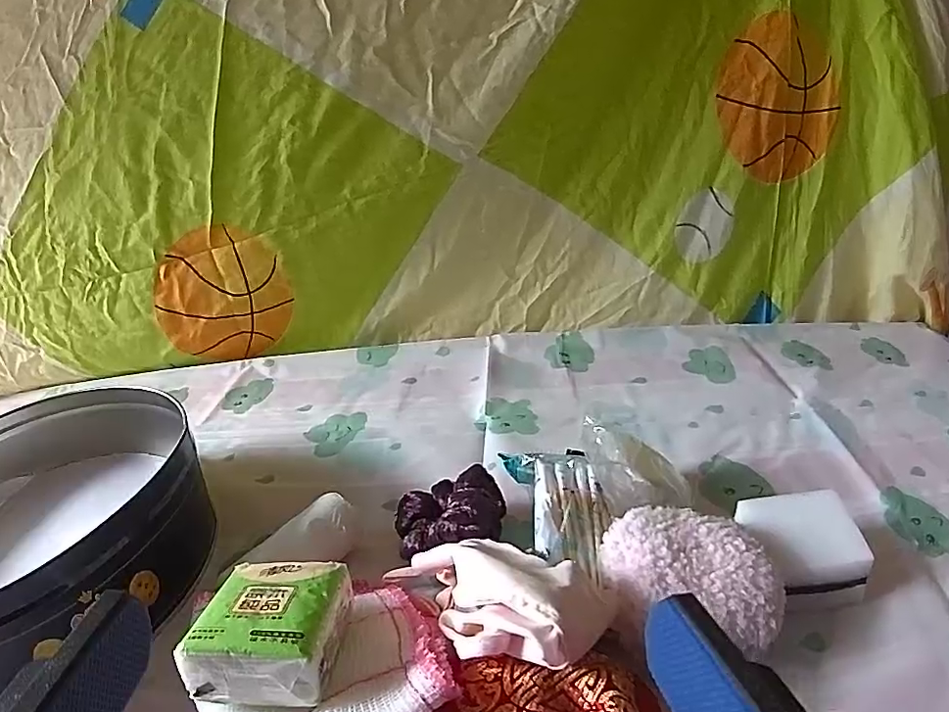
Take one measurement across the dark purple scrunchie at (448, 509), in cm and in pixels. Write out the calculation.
Real span ≈ 5.6 cm
Edge pixels: (394, 524), (503, 498)
Span in the image = √((503 - 394)² + (524 - 498)²) = 112 px
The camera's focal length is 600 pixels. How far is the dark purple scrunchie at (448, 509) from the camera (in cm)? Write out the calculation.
Depth = focal length · real span / span in the image = 600 · 5.6 / 112 = 30.0 cm
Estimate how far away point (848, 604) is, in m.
0.206
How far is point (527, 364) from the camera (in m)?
0.490
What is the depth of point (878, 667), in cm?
17.4
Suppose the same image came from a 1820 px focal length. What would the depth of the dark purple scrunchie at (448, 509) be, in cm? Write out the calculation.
Depth = focal length · real span / span in the image = 1820 · 5.6 / 112 = 91.0 cm
